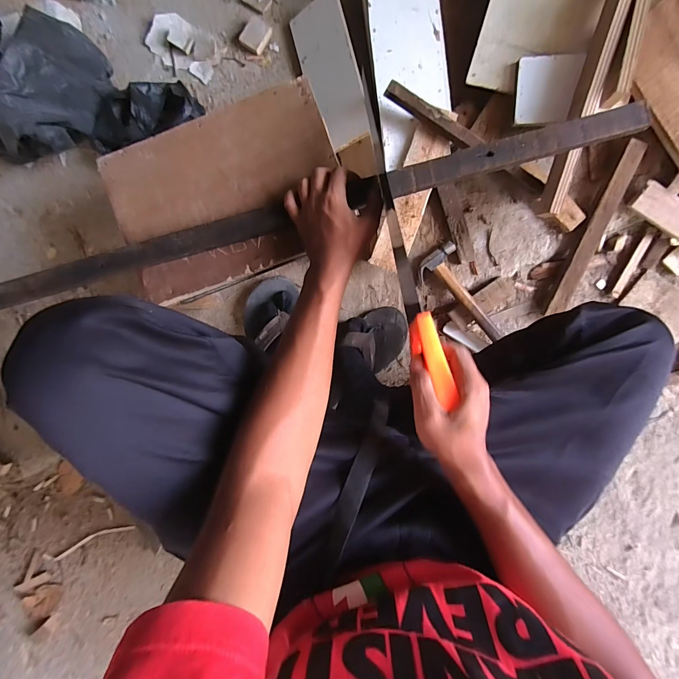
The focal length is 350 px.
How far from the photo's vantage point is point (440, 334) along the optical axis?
0.712m

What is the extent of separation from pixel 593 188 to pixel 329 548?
0.731 m

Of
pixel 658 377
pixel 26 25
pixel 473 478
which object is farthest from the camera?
pixel 26 25

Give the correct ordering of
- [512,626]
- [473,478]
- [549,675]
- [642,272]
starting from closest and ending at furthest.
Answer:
1. [549,675]
2. [512,626]
3. [473,478]
4. [642,272]

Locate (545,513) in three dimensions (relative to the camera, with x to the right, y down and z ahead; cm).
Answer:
(24.7, 20.8, 42.8)

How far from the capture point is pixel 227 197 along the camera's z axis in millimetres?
466

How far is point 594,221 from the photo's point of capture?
2.047 feet

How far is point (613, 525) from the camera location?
0.745 meters

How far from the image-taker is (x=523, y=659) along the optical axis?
9.71 inches

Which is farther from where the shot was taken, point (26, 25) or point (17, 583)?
point (17, 583)

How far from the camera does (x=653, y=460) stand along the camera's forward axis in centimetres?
73.0

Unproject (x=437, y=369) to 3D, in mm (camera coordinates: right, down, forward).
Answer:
(96, 28, 341)

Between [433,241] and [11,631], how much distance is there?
1.303 metres

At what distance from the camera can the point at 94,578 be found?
81.0 cm

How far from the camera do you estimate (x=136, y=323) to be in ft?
0.917

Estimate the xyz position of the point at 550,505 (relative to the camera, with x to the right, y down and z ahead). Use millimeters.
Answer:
(253, 198, 427)

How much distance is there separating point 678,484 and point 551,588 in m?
0.657

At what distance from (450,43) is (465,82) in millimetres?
77

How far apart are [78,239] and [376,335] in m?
0.647

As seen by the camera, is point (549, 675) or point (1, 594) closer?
point (549, 675)

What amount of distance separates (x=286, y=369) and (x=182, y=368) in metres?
0.093

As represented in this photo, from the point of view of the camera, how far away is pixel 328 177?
0.418m

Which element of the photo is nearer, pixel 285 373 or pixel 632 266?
pixel 285 373
